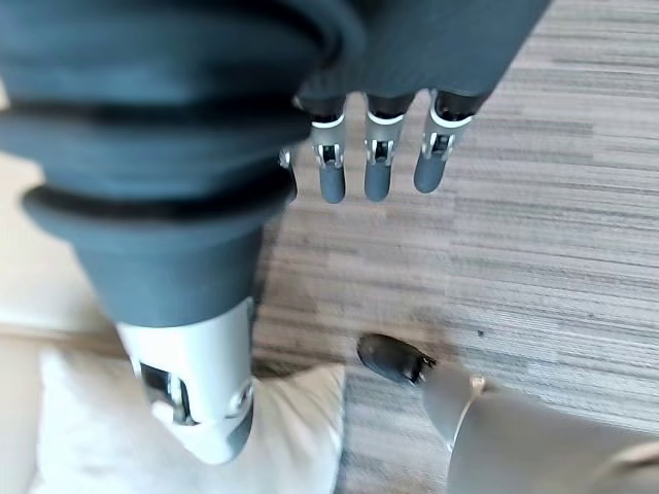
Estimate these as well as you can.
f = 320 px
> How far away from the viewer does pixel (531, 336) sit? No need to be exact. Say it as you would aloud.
five hundred forty-three millimetres
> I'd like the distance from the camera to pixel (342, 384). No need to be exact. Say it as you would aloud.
five hundred fifty-seven millimetres
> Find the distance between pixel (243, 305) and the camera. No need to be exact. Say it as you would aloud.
eighty millimetres
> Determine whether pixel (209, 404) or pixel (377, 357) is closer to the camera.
pixel (209, 404)
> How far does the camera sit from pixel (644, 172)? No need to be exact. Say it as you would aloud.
five hundred seventy-four millimetres
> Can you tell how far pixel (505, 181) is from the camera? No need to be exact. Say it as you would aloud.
six hundred sixteen millimetres
